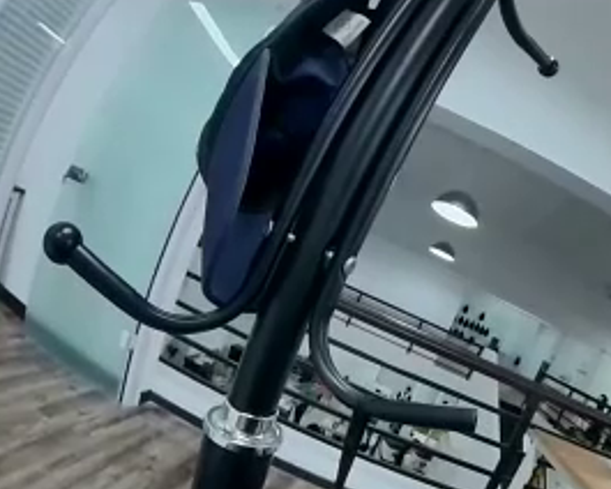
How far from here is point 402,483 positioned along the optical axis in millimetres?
1692

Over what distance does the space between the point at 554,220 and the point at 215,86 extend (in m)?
3.044

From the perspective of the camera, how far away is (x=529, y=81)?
1.675m

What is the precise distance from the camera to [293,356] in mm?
219

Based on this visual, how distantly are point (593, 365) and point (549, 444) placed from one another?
229.8 cm

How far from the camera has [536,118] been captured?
1640mm

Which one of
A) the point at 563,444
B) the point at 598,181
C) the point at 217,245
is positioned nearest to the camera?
the point at 217,245

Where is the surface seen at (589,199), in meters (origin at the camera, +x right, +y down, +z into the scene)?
(1.583, -0.359, 1.588)

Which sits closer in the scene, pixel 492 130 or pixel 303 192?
pixel 303 192

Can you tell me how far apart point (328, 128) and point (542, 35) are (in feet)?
7.499

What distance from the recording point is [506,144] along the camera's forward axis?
171.6cm

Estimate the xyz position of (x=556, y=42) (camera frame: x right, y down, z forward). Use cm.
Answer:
(132.3, -131.1, 163.4)

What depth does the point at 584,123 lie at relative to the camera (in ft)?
5.053

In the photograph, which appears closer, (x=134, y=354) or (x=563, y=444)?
(x=563, y=444)

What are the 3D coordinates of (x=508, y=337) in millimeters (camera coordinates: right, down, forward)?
(2088, 944, 3113)

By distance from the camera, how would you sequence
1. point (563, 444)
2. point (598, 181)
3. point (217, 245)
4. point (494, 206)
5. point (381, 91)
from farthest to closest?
point (494, 206) > point (598, 181) > point (563, 444) > point (381, 91) > point (217, 245)

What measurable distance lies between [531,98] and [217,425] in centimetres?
215.2

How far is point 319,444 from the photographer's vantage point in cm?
192.1

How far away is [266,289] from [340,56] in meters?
0.177

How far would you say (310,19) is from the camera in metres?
0.238

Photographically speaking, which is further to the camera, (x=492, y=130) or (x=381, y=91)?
(x=492, y=130)

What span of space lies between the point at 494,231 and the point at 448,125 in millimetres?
1703

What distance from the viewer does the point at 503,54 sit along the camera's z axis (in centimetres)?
174.1
